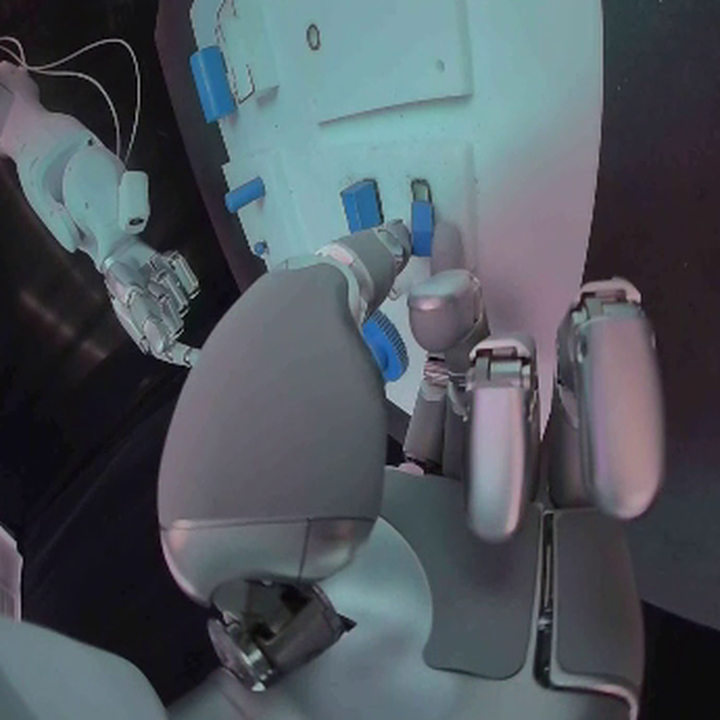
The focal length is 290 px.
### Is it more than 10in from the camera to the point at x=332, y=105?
no

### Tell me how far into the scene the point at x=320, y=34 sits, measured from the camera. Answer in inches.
approximately 4.3in

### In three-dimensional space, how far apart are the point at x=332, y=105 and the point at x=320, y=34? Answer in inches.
approximately 1.3in

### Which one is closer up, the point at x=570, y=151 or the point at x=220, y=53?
the point at x=570, y=151

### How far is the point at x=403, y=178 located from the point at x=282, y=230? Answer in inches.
approximately 6.6in

